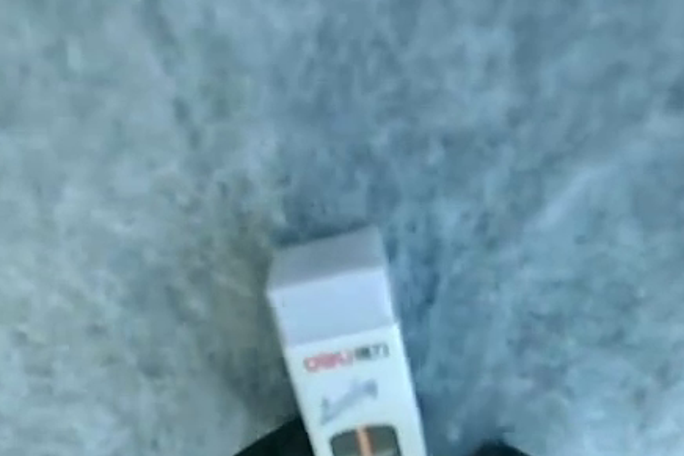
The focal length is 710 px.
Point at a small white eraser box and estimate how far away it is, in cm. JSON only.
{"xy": [358, 419], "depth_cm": 10.2}
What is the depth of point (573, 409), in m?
0.117
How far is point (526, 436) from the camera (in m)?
0.121
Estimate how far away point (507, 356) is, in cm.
11.3
